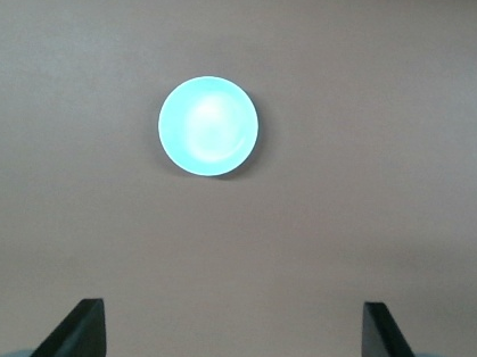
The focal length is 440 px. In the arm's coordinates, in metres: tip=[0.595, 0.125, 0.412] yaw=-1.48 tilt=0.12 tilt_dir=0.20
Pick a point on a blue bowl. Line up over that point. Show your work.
Blue bowl: at (207, 122)
Going straight down, the gripper lands at: (260, 196)
Error right in the picture ≈ -0.066 m
Error up in the picture ≈ 0.098 m
Picture right, in the arm's axes = (cos(yaw), sin(yaw)) = (cos(-1.48), sin(-1.48)) = (0.091, -0.996)
Picture up, in the arm's axes = (-sin(yaw), cos(yaw)) = (0.996, 0.091)
Move = error right × picture right + error up × picture up = -0.066 × (0.091, -0.996) + 0.098 × (0.996, 0.091) = (0.092, 0.075) m
New position = tip + move = (0.595, 0.125) + (0.092, 0.075) = (0.687, 0.200) m
Distance to move = √(0.092² + 0.075²) = 0.119 m
Lined up before the move (within 0.02 m)? 0.119 ≥ 0.02, so no
